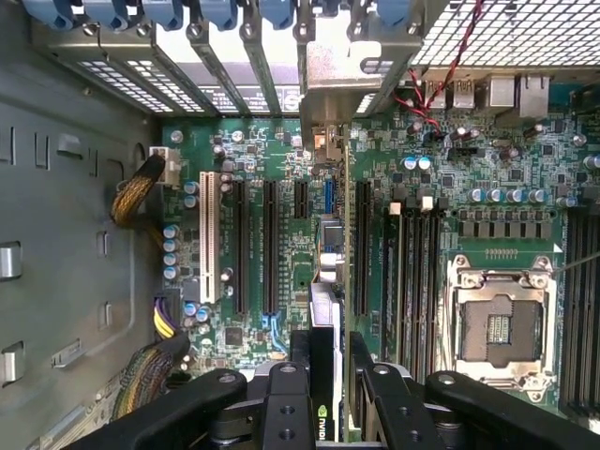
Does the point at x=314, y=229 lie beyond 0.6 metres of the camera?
no

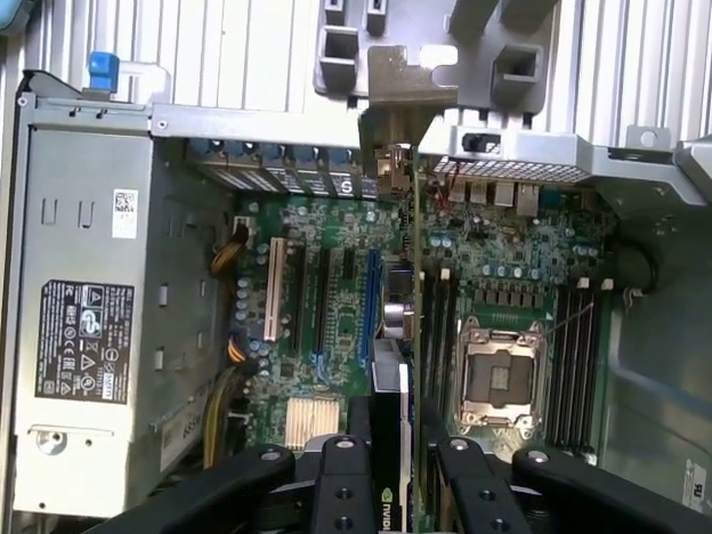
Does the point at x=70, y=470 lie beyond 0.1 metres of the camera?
yes

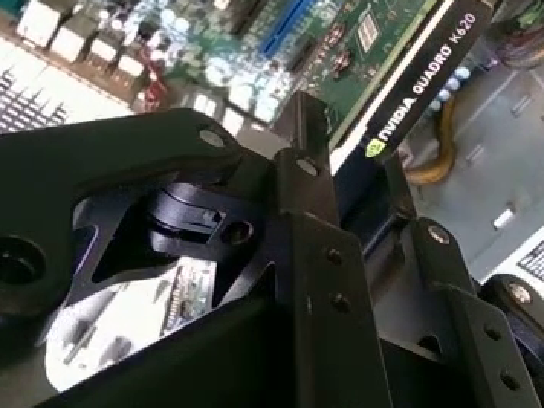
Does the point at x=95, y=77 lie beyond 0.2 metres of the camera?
yes

